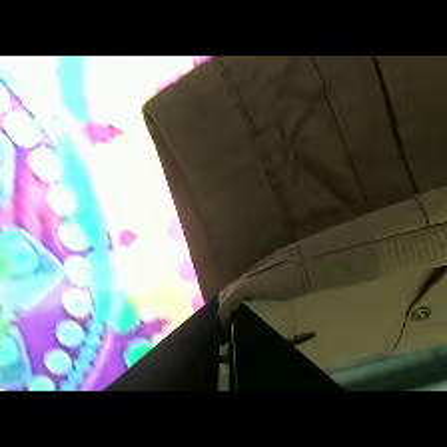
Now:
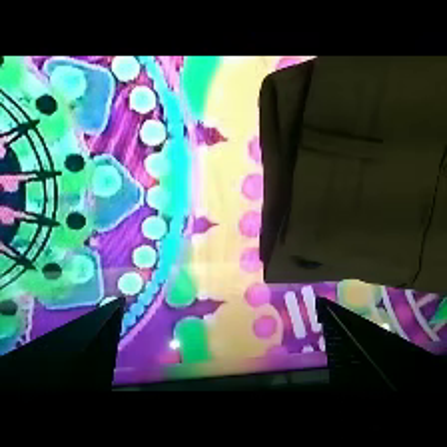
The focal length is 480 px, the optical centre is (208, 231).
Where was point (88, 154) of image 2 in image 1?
out of view
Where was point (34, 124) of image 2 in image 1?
out of view
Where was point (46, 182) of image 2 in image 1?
out of view
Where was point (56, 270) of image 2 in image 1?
out of view
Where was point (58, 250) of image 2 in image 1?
out of view
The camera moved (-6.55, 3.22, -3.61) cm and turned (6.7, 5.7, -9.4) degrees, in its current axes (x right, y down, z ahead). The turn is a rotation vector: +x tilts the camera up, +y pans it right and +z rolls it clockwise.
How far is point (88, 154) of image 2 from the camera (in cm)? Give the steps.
Match in image 1: out of view, so can't triangulate
Estimated depth ≈ 27.4 cm
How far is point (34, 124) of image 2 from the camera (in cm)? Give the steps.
Match in image 1: out of view, so can't triangulate
Estimated depth ≈ 26.6 cm
